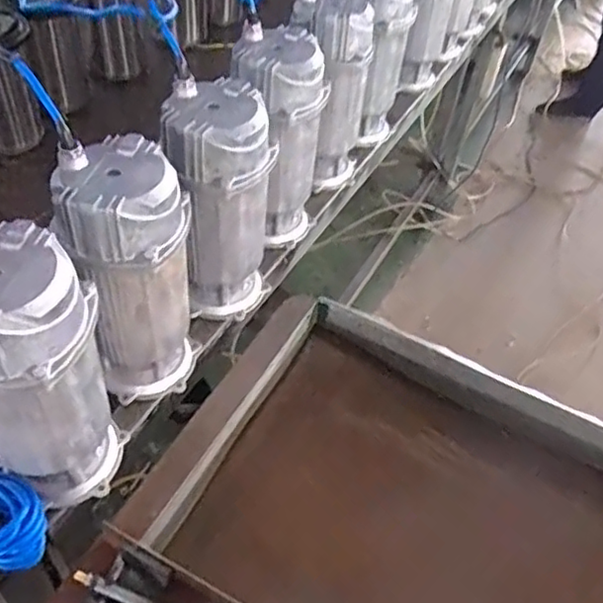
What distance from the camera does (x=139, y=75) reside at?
135.1 centimetres

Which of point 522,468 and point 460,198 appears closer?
point 522,468

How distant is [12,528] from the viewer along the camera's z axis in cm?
61.0

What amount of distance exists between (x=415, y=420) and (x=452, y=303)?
51.62 inches

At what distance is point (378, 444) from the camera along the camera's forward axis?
0.870 meters

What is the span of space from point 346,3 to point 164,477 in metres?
0.713

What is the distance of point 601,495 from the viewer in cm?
84.3

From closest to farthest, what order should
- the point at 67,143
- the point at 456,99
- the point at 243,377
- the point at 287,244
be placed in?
the point at 67,143, the point at 243,377, the point at 287,244, the point at 456,99

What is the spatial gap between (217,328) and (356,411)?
0.227m

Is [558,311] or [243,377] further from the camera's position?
[558,311]

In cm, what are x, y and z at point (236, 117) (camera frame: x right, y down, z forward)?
(-7.1, -20.2, 69.8)

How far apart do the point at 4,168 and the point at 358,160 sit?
2.062ft

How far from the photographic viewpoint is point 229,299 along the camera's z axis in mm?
886

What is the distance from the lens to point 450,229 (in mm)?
2363

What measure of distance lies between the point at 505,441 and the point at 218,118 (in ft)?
1.833

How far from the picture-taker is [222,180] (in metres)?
0.714

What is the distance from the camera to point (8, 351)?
1.617 feet

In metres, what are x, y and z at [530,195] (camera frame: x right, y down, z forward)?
(0.941, -0.437, 2.624)

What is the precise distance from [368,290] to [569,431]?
4.169ft

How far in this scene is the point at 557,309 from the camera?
2161mm

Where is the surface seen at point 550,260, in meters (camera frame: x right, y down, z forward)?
(0.915, -0.151, 2.348)

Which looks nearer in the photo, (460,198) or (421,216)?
(421,216)

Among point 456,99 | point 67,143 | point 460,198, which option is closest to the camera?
point 67,143
